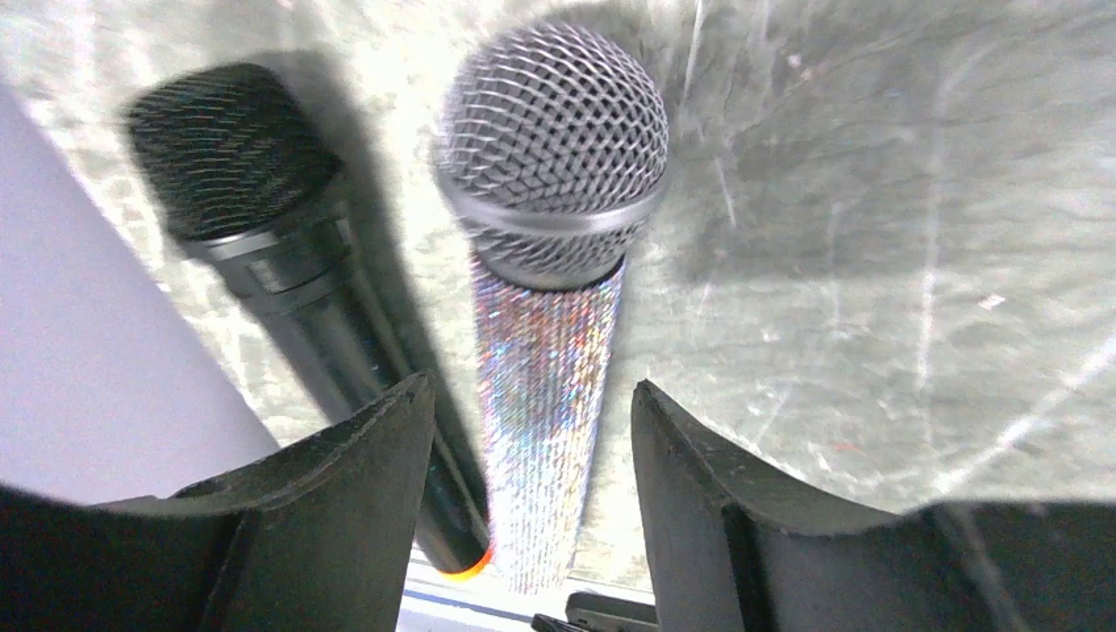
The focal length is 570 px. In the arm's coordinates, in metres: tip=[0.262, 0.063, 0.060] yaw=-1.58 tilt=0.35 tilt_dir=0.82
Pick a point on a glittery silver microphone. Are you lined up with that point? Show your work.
Glittery silver microphone: at (556, 134)
Going straight down, the gripper lands at: (533, 385)
Offset right in the image ≈ 0.006 m
Offset up in the image ≈ 0.068 m
Image right, in the arm's axes = (cos(yaw), sin(yaw)) = (cos(-1.58), sin(-1.58)) = (-0.009, -1.000)
Image up, in the arm's axes = (-sin(yaw), cos(yaw)) = (1.000, -0.009)
Move = offset right × image right + offset up × image up = 0.006 × (-0.009, -1.000) + 0.068 × (1.000, -0.009) = (0.068, -0.007) m
Target = tip + move = (0.262, 0.063) + (0.068, -0.007) = (0.330, 0.056) m
Length of the move = √(0.068² + (-0.007)²) = 0.068 m
Lined up (within 0.02 m)? 0.068 ≥ 0.02, so no
